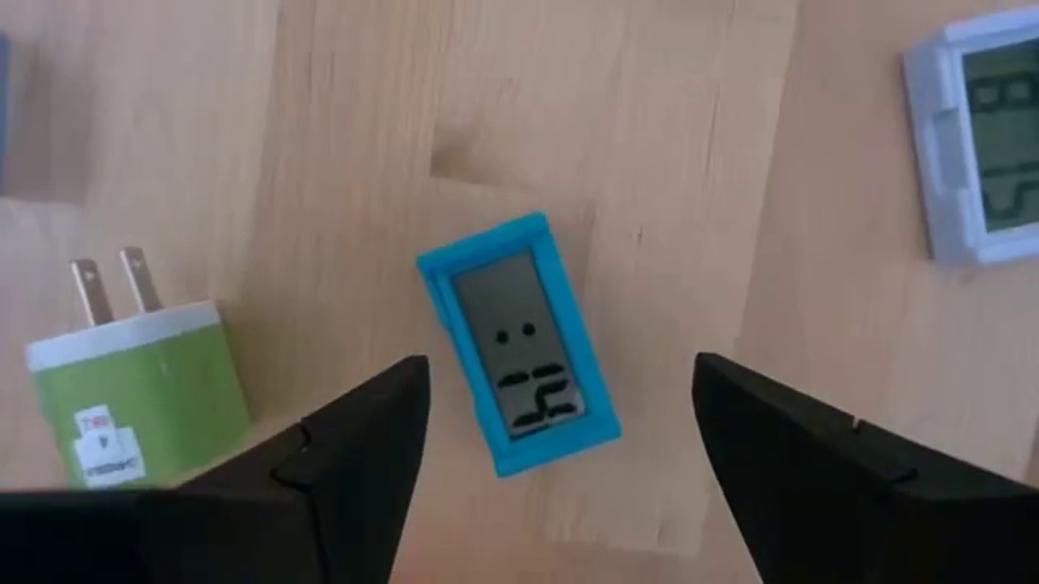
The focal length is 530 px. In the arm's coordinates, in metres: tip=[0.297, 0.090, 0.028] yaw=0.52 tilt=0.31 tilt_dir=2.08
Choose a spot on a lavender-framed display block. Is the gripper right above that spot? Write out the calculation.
Lavender-framed display block: at (982, 130)
Spot straight below the gripper: (558, 356)
Gap right in the image ~ 0.112 m
Gap up in the image ~ 0.059 m
Image right, in the arm's axes = (cos(yaw), sin(yaw)) = (cos(0.52), sin(0.52)) = (0.868, 0.497)
Image up, in the arm's axes = (-sin(yaw), cos(yaw)) = (-0.497, 0.868)
Move = gap right * image right + gap up * image up = 0.112 * (0.868, 0.497) + 0.059 * (-0.497, 0.868) = (0.068, 0.107) m
Target = tip + move = (0.297, 0.090) + (0.068, 0.107) = (0.365, 0.197) m
Distance to move = sqrt(0.068**2 + 0.107**2) = 0.127 m
Lined up (within 0.02 m)? 0.127 >= 0.02, so no
